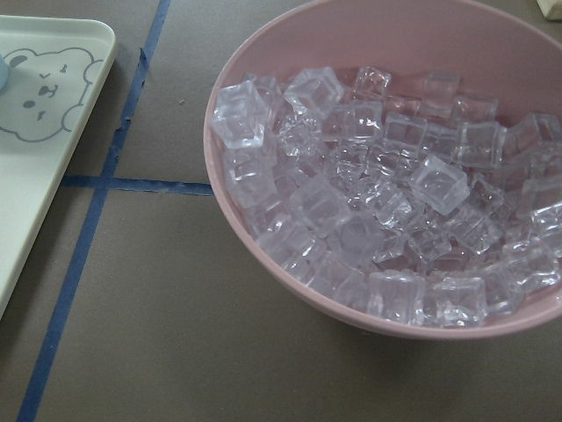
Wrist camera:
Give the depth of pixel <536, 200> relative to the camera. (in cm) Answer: 21.7
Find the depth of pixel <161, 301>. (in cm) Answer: 25.4
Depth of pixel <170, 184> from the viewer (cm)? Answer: 29.3
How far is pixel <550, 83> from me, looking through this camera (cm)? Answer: 23.0
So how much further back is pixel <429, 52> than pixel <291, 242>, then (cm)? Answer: 6.3
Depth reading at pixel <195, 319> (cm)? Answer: 24.9
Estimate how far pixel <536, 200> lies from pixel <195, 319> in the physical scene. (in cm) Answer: 20.4
